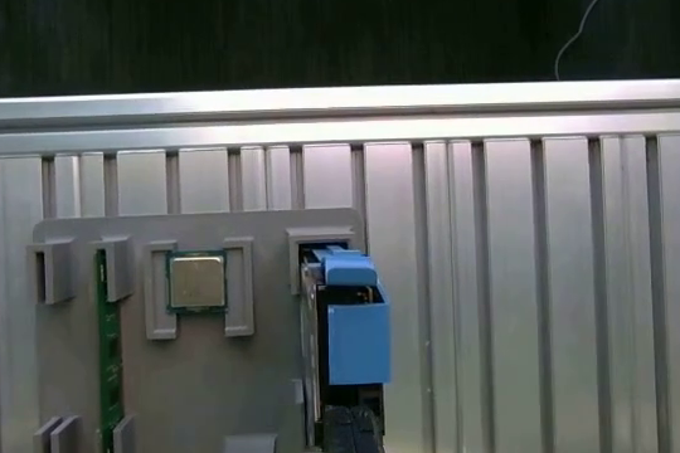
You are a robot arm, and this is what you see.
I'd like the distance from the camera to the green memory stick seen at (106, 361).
28.7 cm
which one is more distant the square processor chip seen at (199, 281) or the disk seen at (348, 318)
the square processor chip
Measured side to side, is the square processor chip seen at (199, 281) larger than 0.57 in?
yes
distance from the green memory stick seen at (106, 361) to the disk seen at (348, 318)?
18.8 cm
